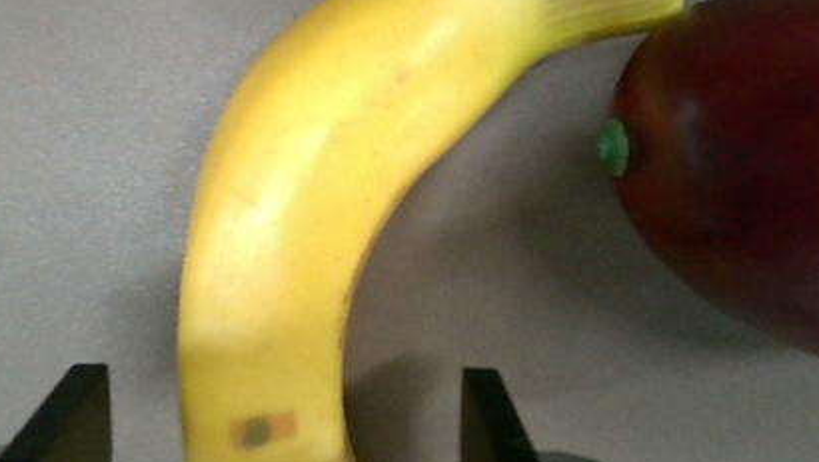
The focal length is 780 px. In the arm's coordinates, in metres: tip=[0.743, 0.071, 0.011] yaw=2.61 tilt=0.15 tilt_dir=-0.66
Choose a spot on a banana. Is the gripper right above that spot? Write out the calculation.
Banana: pixel (390, 71)
Spot straight below the gripper: (283, 423)
Error right in the image ≈ 0.025 m
Error up in the image ≈ 0.074 m
Image right, in the arm's axes = (cos(yaw), sin(yaw)) = (cos(2.61), sin(2.61)) = (-0.862, 0.507)
Image up, in the arm's axes = (-sin(yaw), cos(yaw)) = (-0.507, -0.862)
Move = error right × image right + error up × image up = 0.025 × (-0.862, 0.507) + 0.074 × (-0.507, -0.862) = (-0.059, -0.051) m
Target = tip + move = (0.743, 0.071) + (-0.059, -0.051) = (0.684, 0.020) m
Distance to move = √((-0.059)² + (-0.051)²) = 0.078 m
Lined up (within 0.02 m)? 0.078 ≥ 0.02, so no
